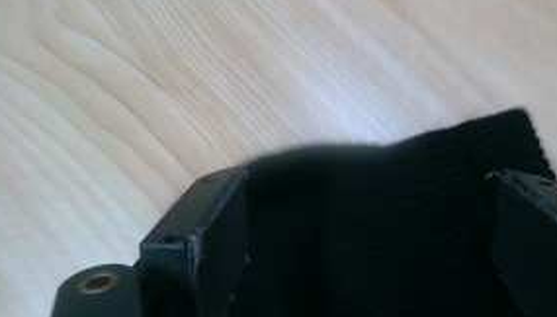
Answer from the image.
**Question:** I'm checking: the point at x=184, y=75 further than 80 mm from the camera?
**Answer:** yes

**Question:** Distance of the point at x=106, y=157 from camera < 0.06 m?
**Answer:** no

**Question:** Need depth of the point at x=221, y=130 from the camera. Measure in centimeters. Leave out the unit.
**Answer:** 15.0

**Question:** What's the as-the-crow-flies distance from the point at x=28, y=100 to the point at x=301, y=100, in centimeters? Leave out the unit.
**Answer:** 10.1

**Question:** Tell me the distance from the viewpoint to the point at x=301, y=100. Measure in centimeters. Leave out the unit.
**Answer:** 15.1

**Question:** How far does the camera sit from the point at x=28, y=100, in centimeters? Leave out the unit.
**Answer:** 16.7

